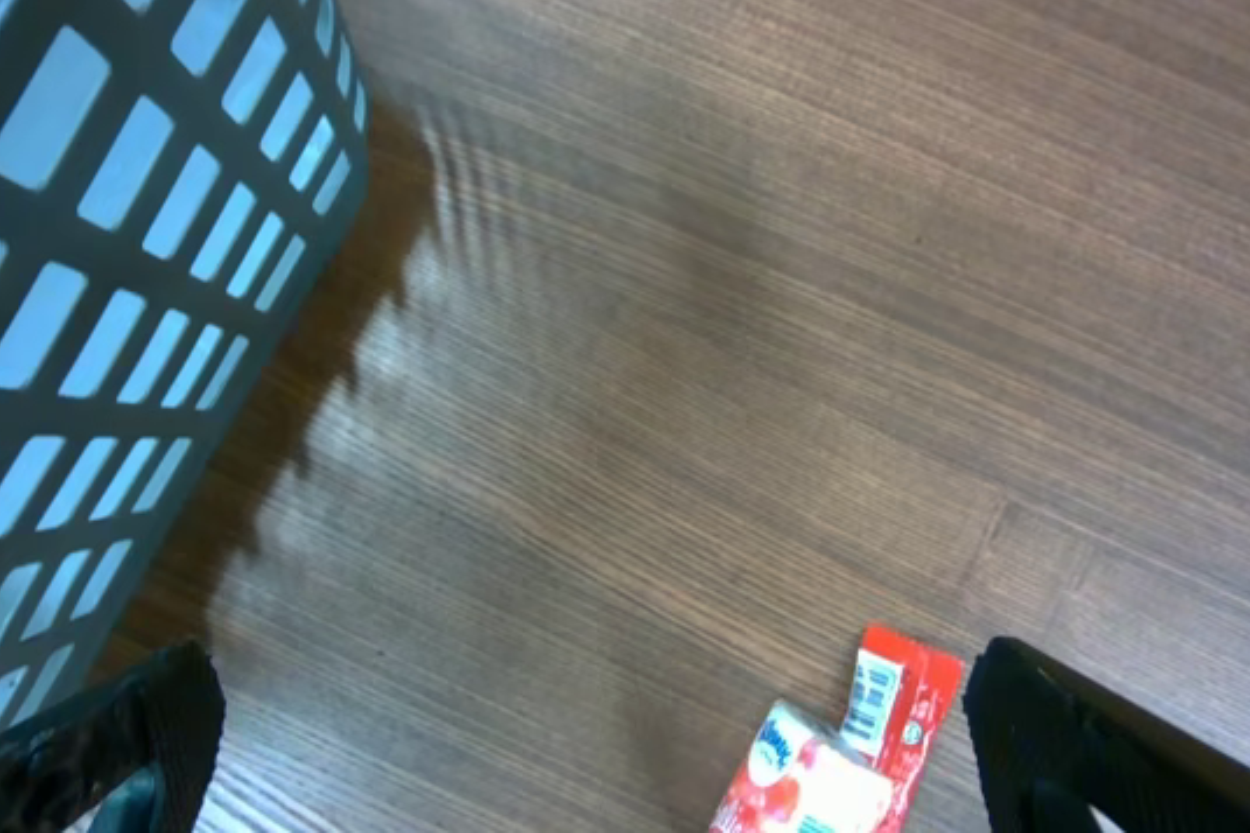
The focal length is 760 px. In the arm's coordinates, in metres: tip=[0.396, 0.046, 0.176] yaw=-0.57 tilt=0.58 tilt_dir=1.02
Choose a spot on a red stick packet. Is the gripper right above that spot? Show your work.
Red stick packet: pixel (906, 689)
Going straight down, the gripper lands at: (600, 570)
Offset right in the image ≈ 0.109 m
Offset up in the image ≈ -0.041 m
Image right, in the arm's axes = (cos(yaw), sin(yaw)) = (cos(-0.57), sin(-0.57)) = (0.842, -0.540)
Image up, in the arm's axes = (-sin(yaw), cos(yaw)) = (0.540, 0.842)
Move = offset right × image right + offset up × image up = 0.109 × (0.842, -0.540) + (-0.041) × (0.540, 0.842) = (0.070, -0.093) m
Target = tip + move = (0.396, 0.046) + (0.070, -0.093) = (0.466, -0.047) m
Length of the move = √(0.070² + (-0.093)²) = 0.116 m
Lined up (within 0.02 m)? 0.116 ≥ 0.02, so no
